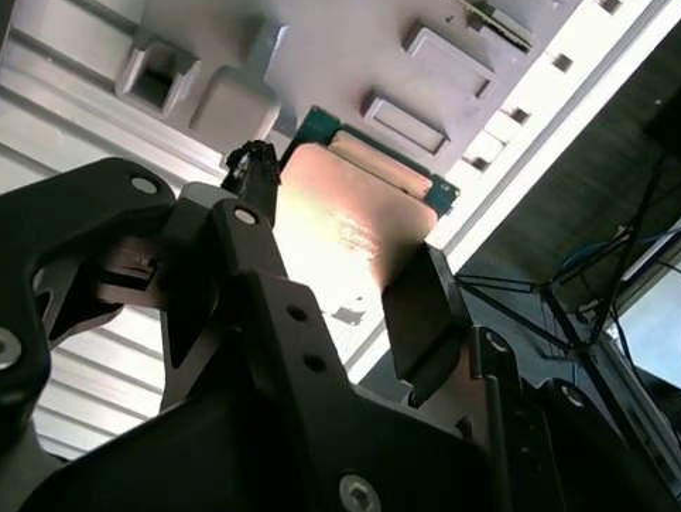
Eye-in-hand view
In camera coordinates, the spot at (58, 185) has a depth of 3.6 inches.
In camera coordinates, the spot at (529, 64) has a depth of 13.7 inches.
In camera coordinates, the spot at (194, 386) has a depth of 3.8 inches.
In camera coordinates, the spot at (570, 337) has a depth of 46.7 inches.
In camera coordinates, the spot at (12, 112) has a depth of 13.9 inches.
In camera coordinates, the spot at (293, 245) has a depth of 6.0 inches.
